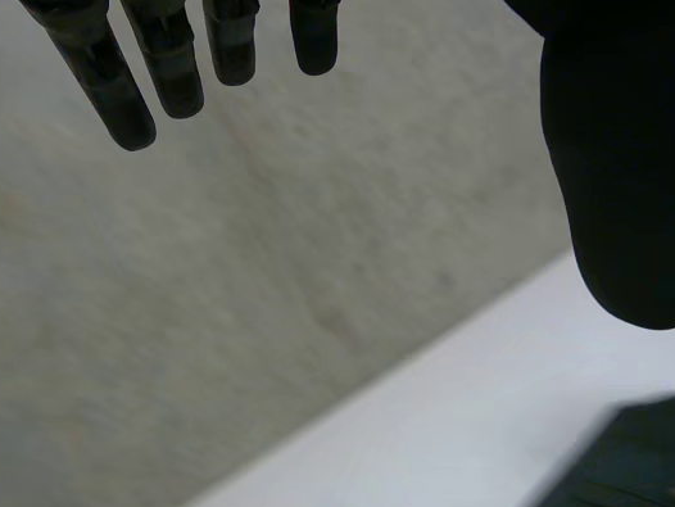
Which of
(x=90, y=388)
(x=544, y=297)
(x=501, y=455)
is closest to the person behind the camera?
(x=501, y=455)

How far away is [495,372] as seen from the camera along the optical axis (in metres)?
0.549

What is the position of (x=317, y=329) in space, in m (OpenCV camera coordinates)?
(-0.027, 0.101, 0.672)

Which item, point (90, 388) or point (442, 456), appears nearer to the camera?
point (442, 456)

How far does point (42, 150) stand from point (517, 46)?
0.708m

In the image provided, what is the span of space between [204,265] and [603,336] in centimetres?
45.6

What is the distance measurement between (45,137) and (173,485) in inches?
17.16

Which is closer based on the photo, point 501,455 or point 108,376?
point 501,455

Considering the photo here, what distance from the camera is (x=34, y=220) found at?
0.562 metres

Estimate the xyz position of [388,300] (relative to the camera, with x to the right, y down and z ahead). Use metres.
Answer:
(0.071, 0.067, 0.711)

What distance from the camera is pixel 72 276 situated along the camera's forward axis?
57.2 cm

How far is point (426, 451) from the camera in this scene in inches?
18.39

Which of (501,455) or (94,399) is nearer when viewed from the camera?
(501,455)

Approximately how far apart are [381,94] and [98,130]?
1.249 feet

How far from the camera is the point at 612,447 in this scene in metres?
0.354

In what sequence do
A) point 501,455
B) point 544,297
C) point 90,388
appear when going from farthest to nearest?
point 544,297, point 90,388, point 501,455

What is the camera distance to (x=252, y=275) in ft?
2.118

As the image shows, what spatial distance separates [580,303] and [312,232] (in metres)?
0.347

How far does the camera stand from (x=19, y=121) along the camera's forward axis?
0.563 m

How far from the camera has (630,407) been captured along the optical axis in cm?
38.9

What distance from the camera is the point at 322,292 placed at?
67.8 cm

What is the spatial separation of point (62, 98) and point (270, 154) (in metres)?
0.251

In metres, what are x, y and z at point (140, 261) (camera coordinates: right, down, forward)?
(-0.236, 0.009, 0.599)
